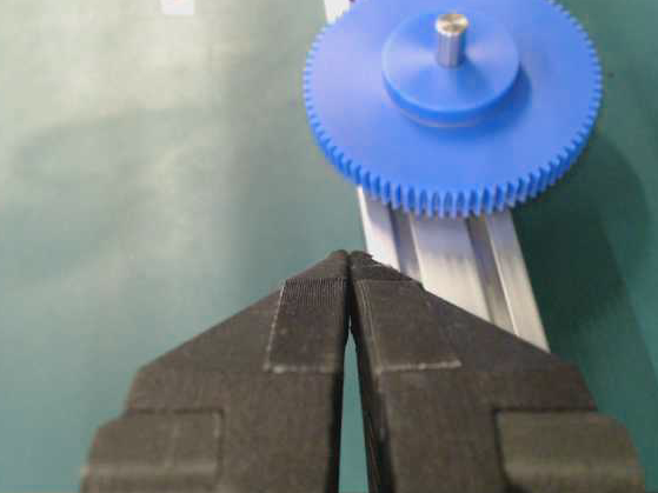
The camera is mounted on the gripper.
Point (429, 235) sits 31.7cm from the camera.
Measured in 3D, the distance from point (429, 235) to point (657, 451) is 11.9cm.
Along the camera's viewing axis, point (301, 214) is 34.4cm out.
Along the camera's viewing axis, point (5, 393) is 31.5cm out.
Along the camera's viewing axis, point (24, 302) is 33.5cm out.
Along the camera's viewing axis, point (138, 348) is 31.9cm out.
